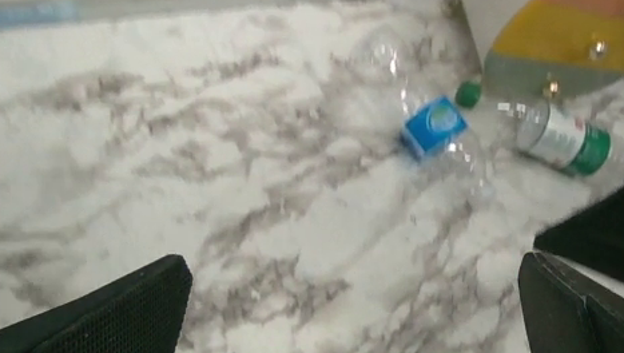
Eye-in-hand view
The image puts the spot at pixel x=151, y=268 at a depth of 13.6 centimetres.
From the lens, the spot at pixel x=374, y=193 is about 59.8 centimetres away.
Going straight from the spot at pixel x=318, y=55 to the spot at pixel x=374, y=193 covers 17.3 centimetres.
